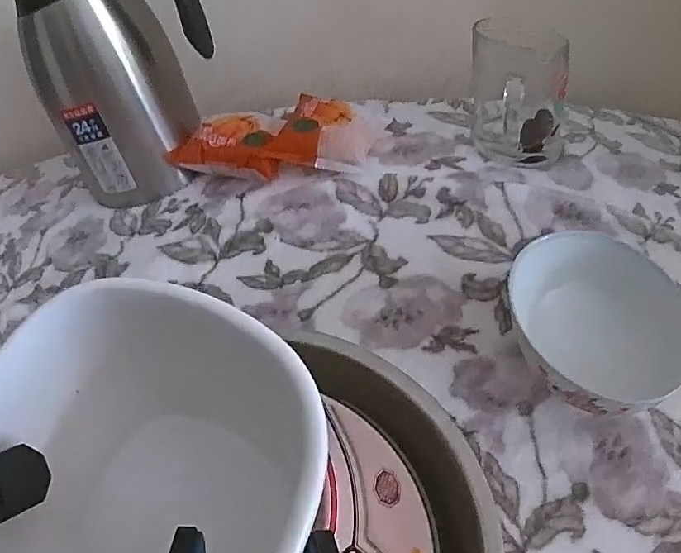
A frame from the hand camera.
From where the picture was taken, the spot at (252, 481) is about 13.6 centimeters away.
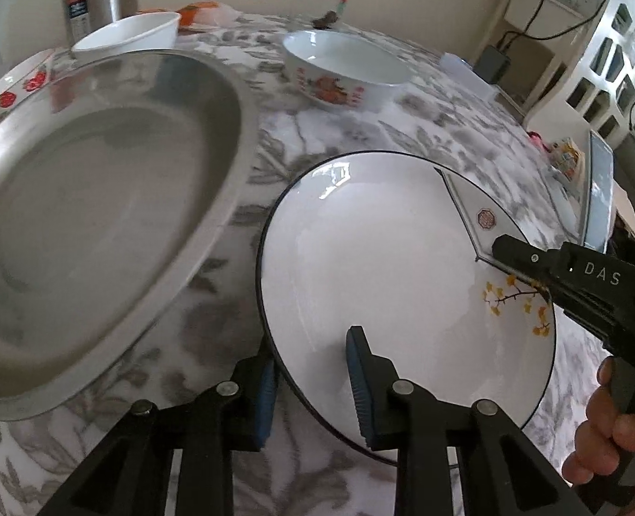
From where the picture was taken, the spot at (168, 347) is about 11.6 centimeters away.
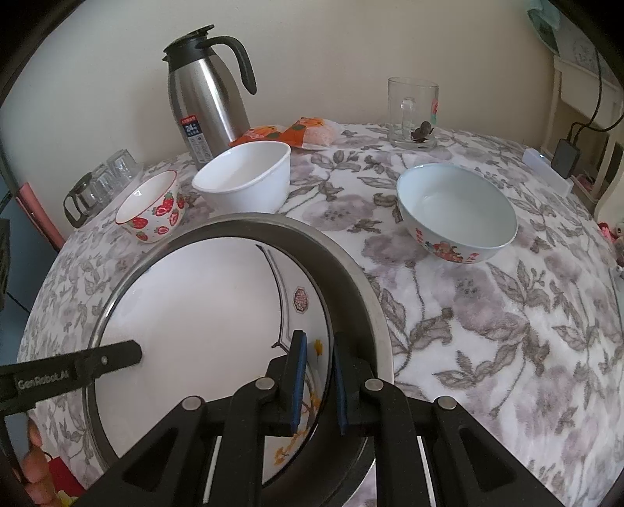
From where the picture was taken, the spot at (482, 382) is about 13.2 centimeters away.
